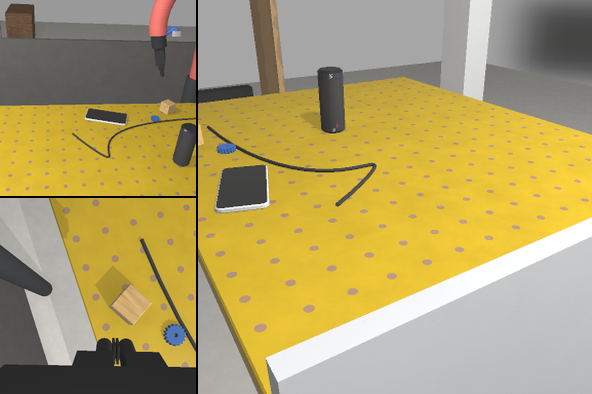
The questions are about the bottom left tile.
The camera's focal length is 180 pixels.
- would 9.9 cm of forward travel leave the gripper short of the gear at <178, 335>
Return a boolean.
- true
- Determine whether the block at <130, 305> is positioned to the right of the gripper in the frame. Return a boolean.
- true
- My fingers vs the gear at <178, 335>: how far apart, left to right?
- Estimate: 10.8 cm to the right.
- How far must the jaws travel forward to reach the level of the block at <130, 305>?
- 10.8 cm from the fingertips.
